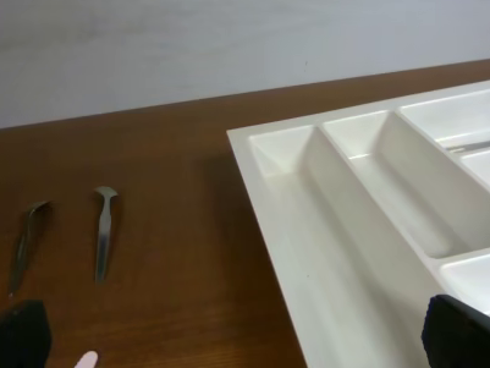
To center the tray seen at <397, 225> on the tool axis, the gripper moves 10.8 cm to the right and 7.6 cm down.
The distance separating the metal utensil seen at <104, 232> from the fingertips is 30.6 cm.
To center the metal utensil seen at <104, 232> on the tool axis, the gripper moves 12.7 cm to the left and 13.8 cm down.
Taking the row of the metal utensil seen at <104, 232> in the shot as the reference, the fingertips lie below it.
